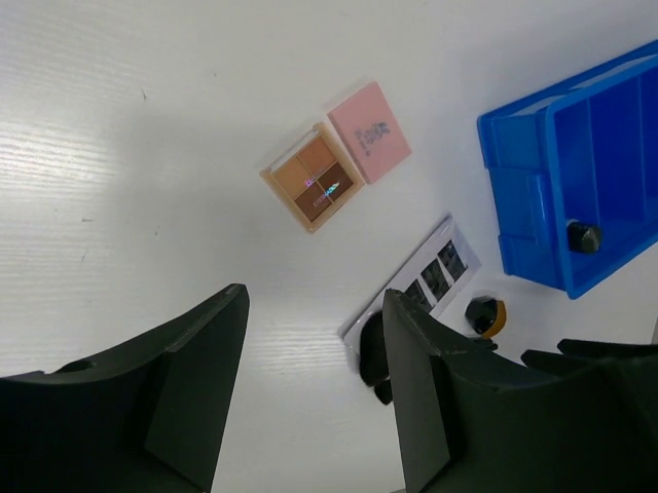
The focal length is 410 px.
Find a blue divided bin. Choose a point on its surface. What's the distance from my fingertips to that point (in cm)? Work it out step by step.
Where the fingertips would meet: pixel (312, 295), depth ≈ 14.9 cm
Blue divided bin: pixel (570, 151), depth ≈ 43.3 cm
Ahead = object depth - fingertip depth = 43.3 - 14.9 = 28.4 cm
Right of the fingertips ≈ 26.7 cm
Down from the fingertips ≈ -12.4 cm
Straight-line distance = √(ahead² + right² + down²) = √(28.4² + 26.7² + (-12.4)²) = 40.9 cm
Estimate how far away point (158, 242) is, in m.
0.302
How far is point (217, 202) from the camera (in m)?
0.316
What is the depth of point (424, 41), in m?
0.367
